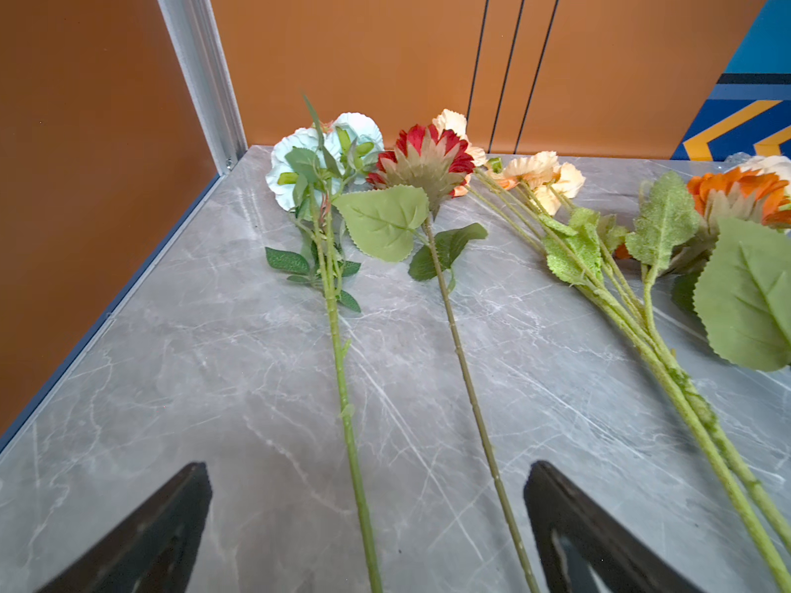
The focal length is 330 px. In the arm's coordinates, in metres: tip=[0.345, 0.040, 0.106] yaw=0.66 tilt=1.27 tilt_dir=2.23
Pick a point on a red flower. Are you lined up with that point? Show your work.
Red flower: at (427, 161)
Going straight down, the gripper lands at: (373, 550)
Error right in the picture ≈ 0.050 m
Error up in the picture ≈ 0.244 m
Picture right, in the arm's axes = (cos(yaw), sin(yaw)) = (cos(0.66), sin(0.66)) = (0.790, 0.613)
Picture up, in the arm's axes = (-sin(yaw), cos(yaw)) = (-0.613, 0.790)
Move = error right × picture right + error up × picture up = 0.050 × (0.790, 0.613) + 0.244 × (-0.613, 0.790) = (-0.110, 0.223) m
Goal = tip + move = (0.345, 0.040) + (-0.110, 0.223) = (0.235, 0.263) m
Distance to move = √((-0.110)² + 0.223²) = 0.249 m
Lined up (within 0.02 m)? 0.249 ≥ 0.02, so no
